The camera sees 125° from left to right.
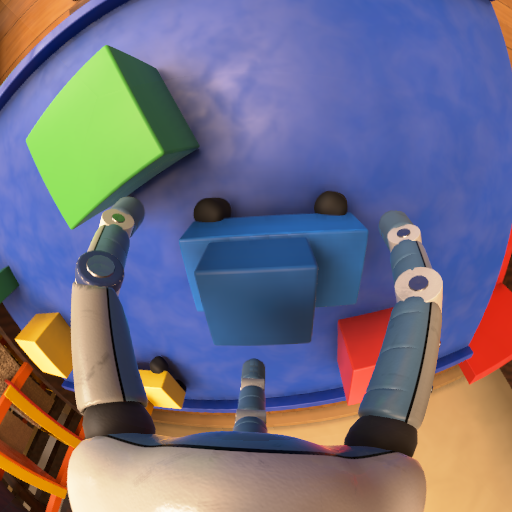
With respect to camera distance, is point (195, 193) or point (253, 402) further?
point (195, 193)

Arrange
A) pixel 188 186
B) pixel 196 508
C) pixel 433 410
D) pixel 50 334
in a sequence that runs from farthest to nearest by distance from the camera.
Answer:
pixel 433 410, pixel 50 334, pixel 188 186, pixel 196 508

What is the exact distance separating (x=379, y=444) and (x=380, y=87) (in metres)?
0.210

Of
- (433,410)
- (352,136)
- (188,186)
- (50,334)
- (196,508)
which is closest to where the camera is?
(196,508)

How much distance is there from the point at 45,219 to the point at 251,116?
254 mm

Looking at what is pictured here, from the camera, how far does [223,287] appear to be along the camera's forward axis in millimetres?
114

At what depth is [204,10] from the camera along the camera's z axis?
10.6cm

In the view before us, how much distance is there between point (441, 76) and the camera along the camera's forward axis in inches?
4.53

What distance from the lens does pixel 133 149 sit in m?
0.101

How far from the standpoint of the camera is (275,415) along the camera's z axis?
1.378 m

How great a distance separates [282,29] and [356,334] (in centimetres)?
27.8

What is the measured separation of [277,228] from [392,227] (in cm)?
6.9

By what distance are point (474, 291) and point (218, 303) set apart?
334 mm

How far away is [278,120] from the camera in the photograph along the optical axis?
0.152m

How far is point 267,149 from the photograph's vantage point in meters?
0.164

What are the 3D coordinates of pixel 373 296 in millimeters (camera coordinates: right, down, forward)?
(124, 43, 225)

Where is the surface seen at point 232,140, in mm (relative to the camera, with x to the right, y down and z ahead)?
(-18, -86, 161)

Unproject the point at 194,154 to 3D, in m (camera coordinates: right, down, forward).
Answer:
(-0.048, -0.079, 0.167)

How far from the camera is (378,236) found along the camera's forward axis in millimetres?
193

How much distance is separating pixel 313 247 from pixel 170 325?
198 millimetres

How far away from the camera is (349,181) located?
17.1 centimetres

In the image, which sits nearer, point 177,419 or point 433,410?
point 433,410

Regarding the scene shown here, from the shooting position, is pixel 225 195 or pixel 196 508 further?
pixel 225 195
